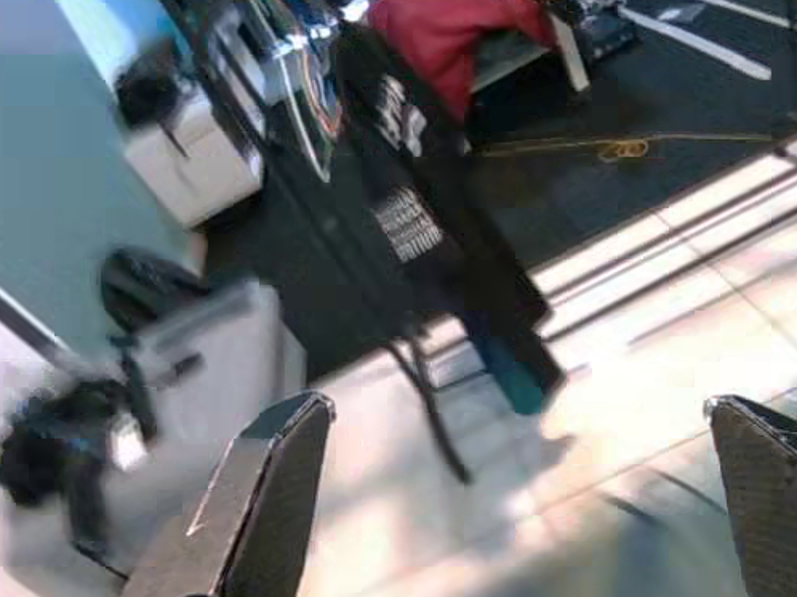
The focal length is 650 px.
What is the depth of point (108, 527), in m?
1.019
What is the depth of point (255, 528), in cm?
7.6
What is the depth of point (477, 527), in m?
1.097
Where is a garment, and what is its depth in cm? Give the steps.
Pixel: (452, 252)
Opposite edges: (389, 244), (472, 202)
Span in pixels = √((472 − 389)² + (244 − 202)²) = 93 px
Real span ≈ 13.0 cm
Depth = focal length × real span ÷ span in pixels = 650 × 13.0 ÷ 93 = 90.9 cm
